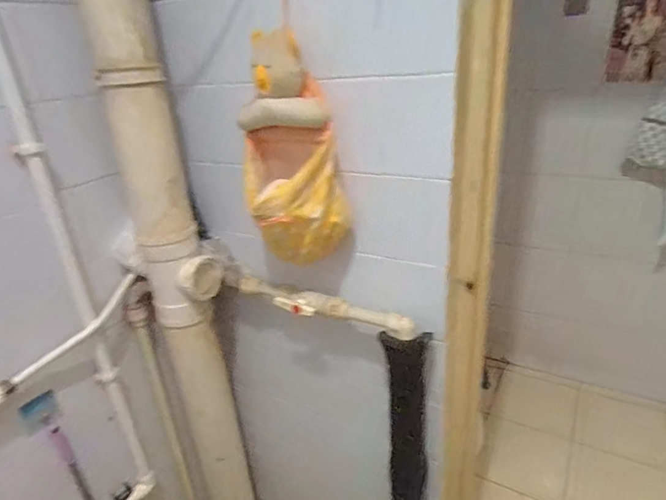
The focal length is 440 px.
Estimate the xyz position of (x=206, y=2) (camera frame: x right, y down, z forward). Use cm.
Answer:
(-22.2, -43.6, 77.6)

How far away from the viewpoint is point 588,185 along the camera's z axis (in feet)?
5.369

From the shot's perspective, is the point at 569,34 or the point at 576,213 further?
the point at 576,213

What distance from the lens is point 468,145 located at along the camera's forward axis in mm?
671

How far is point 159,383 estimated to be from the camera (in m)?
1.070

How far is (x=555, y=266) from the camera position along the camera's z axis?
1.799 m

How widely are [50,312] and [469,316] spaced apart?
79.9cm

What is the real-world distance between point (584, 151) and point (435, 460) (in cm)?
125.7

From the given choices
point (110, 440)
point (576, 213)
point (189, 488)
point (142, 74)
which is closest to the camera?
point (142, 74)

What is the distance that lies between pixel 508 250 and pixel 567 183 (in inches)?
14.76

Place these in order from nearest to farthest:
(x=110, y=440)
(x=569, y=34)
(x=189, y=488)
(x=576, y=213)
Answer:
1. (x=110, y=440)
2. (x=189, y=488)
3. (x=569, y=34)
4. (x=576, y=213)

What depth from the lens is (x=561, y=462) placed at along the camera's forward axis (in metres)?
1.588

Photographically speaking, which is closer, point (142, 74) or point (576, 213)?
point (142, 74)

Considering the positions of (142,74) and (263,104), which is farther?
(142,74)

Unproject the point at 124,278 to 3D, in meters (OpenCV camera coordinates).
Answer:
(-0.436, 0.060, 0.923)

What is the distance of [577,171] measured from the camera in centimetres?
164.6

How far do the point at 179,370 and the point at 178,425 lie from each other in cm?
16.6

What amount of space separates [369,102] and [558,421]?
165.9 centimetres

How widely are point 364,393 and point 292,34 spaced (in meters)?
0.778

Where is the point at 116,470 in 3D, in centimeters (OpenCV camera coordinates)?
(-51.2, 52.2, 104.3)

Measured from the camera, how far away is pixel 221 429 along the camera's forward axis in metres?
1.202

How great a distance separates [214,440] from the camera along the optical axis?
3.950 feet

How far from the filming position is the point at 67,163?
2.568ft
